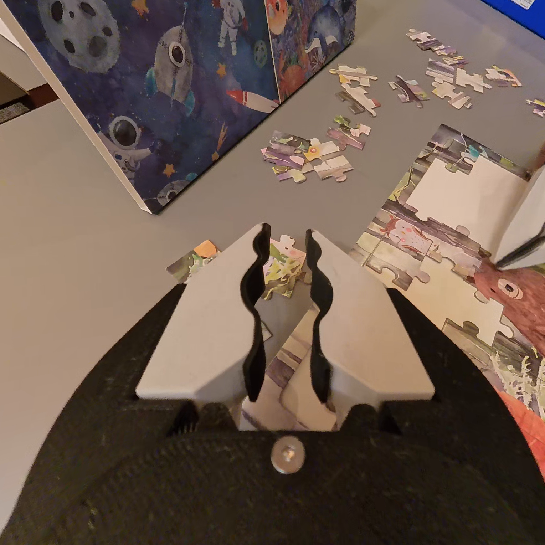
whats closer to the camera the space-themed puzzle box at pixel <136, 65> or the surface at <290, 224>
space-themed puzzle box at pixel <136, 65>
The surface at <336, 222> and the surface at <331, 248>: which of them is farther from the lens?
surface at <336, 222>
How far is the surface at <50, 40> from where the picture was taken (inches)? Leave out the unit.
4.6
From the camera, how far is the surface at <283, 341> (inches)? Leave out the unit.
6.6
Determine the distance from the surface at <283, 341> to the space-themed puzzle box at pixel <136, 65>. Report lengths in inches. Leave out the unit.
6.4
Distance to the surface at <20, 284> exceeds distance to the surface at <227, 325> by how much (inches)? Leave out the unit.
3.4
